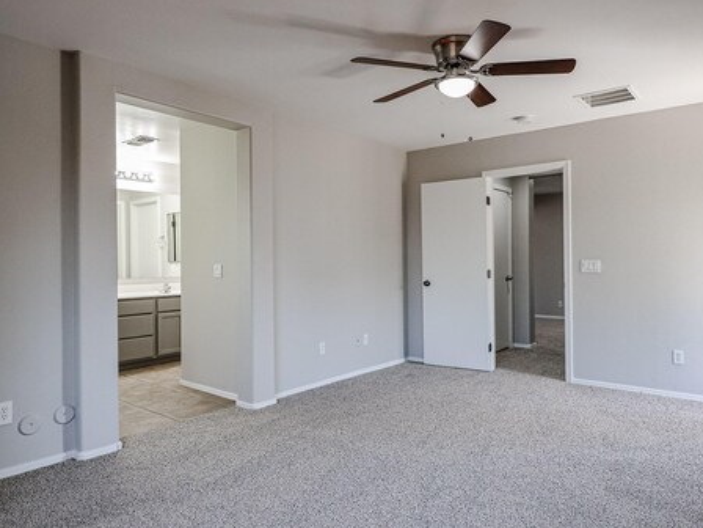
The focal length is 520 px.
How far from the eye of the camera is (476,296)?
5404 mm

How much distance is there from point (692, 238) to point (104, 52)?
14.9 feet

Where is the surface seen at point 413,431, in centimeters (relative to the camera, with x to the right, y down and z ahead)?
(43, 114, 356)

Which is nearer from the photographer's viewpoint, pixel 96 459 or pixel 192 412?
pixel 96 459

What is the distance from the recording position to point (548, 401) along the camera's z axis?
13.8 feet

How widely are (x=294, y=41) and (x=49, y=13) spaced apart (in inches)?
49.1

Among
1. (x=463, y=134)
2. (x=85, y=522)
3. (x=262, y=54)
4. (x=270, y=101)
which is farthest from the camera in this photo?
(x=463, y=134)

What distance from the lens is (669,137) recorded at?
167 inches

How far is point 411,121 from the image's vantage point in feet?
15.6

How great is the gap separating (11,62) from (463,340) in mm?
4424

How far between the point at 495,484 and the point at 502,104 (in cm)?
291

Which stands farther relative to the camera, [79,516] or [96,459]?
[96,459]

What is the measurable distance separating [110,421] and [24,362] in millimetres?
621

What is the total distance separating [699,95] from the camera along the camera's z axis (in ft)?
12.8

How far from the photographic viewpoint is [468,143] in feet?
18.3

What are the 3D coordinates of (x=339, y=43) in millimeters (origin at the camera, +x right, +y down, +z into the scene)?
(-65, -1285, 3008)

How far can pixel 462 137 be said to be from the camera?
5402 mm

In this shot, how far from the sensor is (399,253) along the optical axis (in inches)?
233

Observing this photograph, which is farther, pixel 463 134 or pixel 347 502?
pixel 463 134

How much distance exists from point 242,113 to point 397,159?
2.28 m

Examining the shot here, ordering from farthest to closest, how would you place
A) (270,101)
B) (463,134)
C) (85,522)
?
(463,134) → (270,101) → (85,522)

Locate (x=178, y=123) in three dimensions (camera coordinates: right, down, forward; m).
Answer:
(-1.57, -1.28, 4.79)

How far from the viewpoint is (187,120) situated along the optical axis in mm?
4384
